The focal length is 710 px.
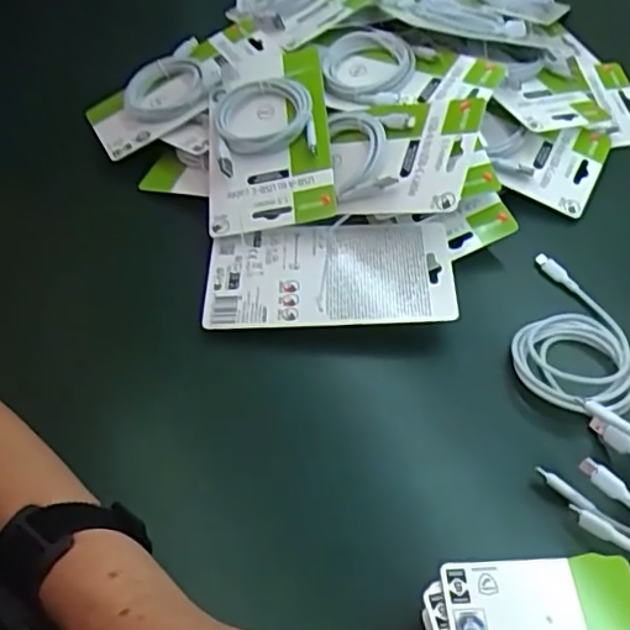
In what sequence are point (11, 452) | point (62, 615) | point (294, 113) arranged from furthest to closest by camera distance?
point (294, 113) → point (11, 452) → point (62, 615)

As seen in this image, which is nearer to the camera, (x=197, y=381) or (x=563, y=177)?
(x=197, y=381)

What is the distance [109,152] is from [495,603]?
1.512 feet

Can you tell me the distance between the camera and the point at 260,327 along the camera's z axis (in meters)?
0.507

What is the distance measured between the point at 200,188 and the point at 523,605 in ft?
1.281

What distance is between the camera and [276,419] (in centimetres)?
54.9

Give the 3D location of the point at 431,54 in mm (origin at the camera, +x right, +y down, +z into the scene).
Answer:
(101, -226, 622)

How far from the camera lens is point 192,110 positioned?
23.88 inches

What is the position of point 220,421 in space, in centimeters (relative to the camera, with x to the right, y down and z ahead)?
(-7.4, 8.4, 55.7)

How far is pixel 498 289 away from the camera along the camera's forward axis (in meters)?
0.566

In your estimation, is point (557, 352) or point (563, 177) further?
point (563, 177)

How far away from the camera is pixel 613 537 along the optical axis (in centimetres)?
41.3

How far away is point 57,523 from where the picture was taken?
317 mm

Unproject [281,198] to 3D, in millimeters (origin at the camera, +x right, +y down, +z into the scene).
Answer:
(-26, -91, 555)

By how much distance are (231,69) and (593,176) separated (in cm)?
32.8

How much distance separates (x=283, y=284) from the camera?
0.529 m

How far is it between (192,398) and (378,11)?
0.383m

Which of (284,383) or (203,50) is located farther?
(203,50)

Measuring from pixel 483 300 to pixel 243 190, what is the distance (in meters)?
0.207

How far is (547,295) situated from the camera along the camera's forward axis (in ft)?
1.798

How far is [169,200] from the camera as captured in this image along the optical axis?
1.936 ft

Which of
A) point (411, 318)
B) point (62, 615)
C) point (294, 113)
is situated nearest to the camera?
point (62, 615)

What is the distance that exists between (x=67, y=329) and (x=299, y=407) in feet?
0.608
